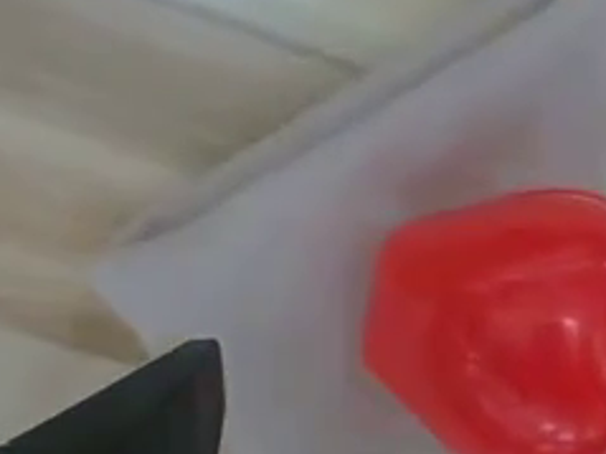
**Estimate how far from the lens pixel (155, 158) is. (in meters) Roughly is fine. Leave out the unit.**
0.19

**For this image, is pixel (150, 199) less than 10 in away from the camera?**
yes

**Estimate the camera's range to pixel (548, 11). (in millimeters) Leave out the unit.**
180

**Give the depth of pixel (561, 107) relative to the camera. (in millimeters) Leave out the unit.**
183

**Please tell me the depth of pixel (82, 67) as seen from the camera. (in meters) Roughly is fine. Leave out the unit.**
0.18

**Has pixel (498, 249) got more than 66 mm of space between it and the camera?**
yes

